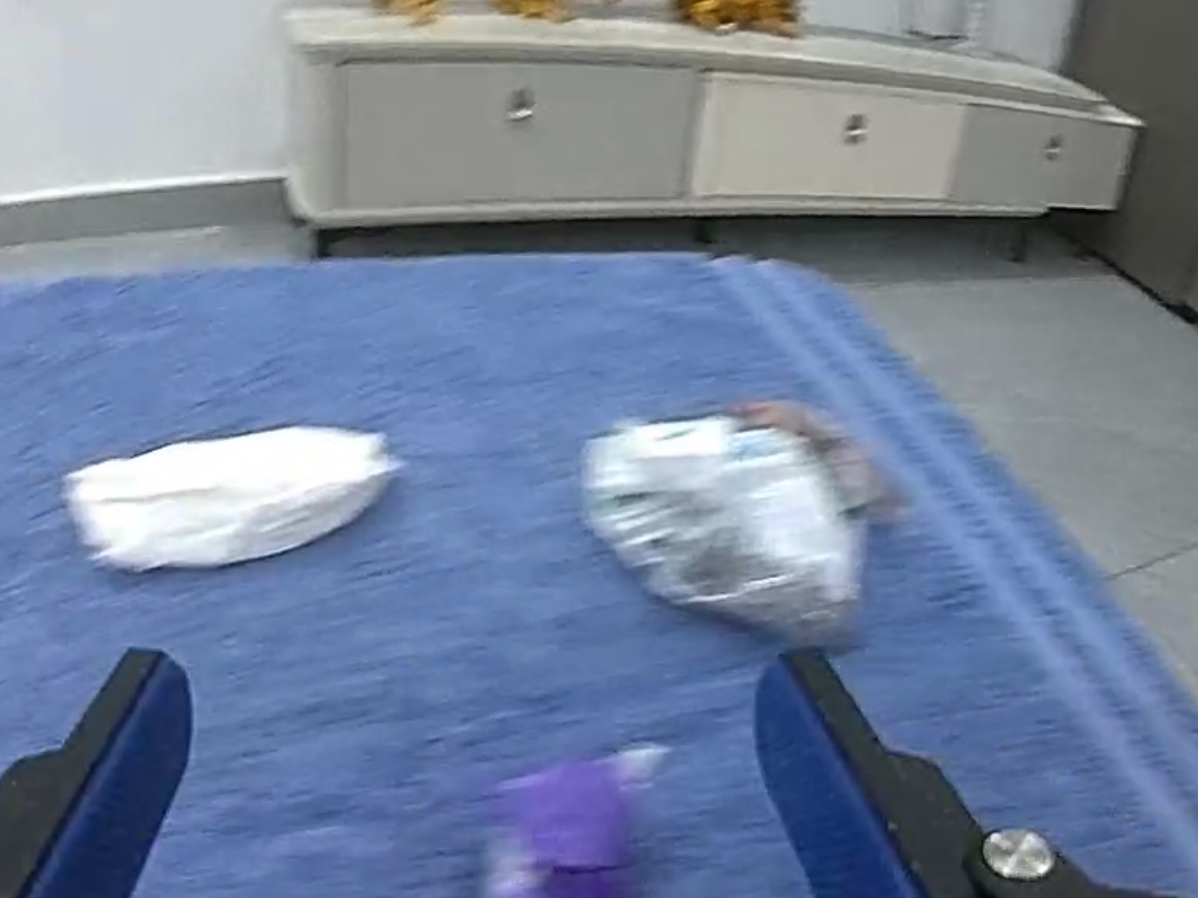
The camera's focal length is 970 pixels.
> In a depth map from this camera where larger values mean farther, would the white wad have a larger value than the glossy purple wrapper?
Yes.
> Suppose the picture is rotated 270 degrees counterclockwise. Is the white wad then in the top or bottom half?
Top.
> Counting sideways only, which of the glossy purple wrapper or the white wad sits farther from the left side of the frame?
The glossy purple wrapper.
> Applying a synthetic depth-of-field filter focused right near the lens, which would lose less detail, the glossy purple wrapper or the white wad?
The glossy purple wrapper.
